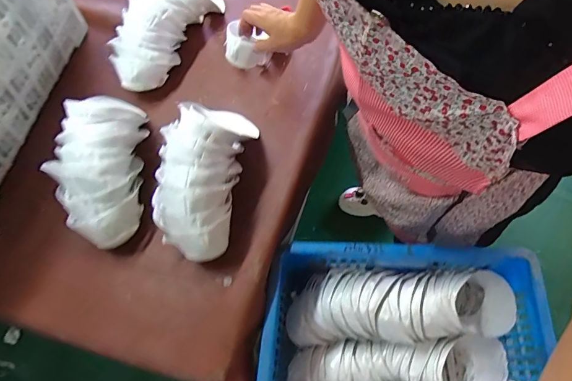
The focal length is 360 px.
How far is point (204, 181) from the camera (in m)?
0.58
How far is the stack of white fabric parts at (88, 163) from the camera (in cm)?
64.8
